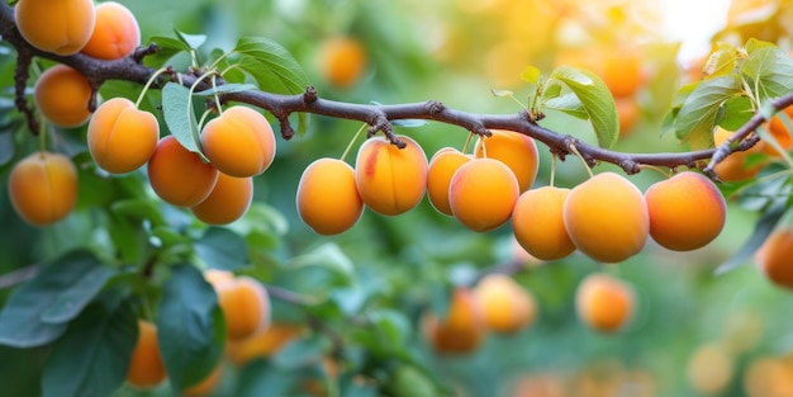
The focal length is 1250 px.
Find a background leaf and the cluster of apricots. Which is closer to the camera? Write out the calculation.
Background leaf: pixel (189, 327), depth ≈ 84.1 cm
Cluster of apricots: pixel (509, 198), depth ≈ 67.6 cm
Depths: 67.6 < 84.1
Closer: cluster of apricots
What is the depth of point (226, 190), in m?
0.71
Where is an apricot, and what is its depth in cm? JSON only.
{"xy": [607, 217], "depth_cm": 64.4}
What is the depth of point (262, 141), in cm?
67.1
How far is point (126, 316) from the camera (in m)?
0.87
